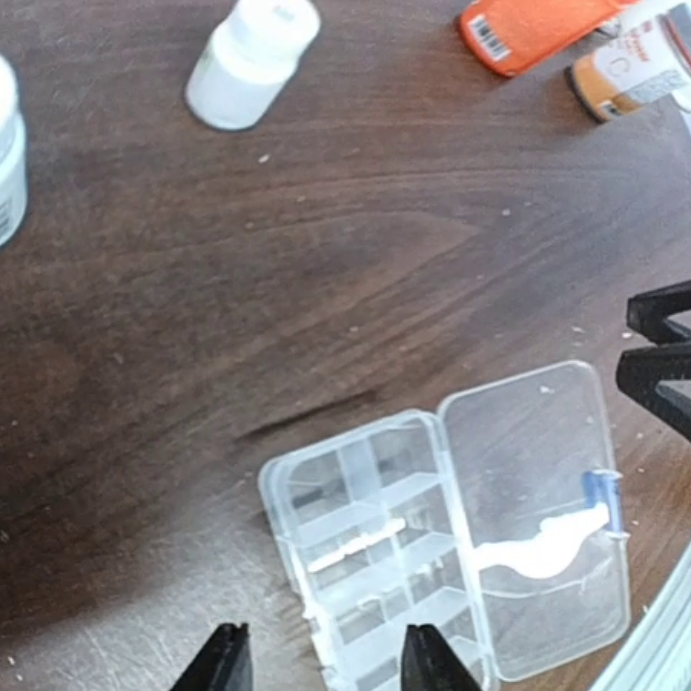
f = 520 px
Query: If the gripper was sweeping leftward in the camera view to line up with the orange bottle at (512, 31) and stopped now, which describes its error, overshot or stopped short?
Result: overshot
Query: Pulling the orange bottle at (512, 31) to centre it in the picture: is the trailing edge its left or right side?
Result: right
